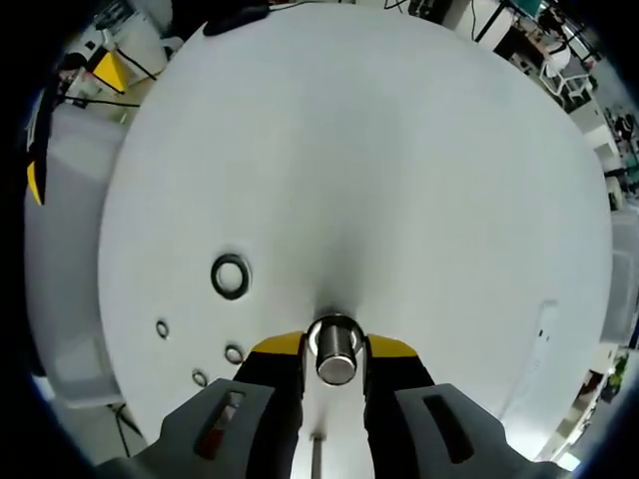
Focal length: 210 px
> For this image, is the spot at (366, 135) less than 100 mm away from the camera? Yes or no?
No
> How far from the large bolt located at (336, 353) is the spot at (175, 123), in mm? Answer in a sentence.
My estimate is 256 mm.
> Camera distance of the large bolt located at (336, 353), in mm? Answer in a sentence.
The depth is 84 mm.
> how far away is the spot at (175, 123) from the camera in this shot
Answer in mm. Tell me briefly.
157 mm, roughly.
